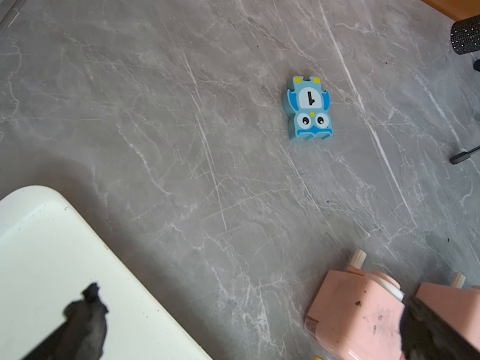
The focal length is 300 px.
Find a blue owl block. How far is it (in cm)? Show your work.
Position in the image: (306, 101)
Opposite edges: (304, 79), (309, 139)
Apparent size = sqrt((309 - 304)^2 + (139 - 79)^2) = 60 px
True size: about 6.7 cm
Distance from the camera = focal length * true size / apparent size = 300 * 6.7 / 60 = 33.5 cm
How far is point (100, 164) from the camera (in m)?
0.292
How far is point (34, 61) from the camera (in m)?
0.298
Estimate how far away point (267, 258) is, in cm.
31.4
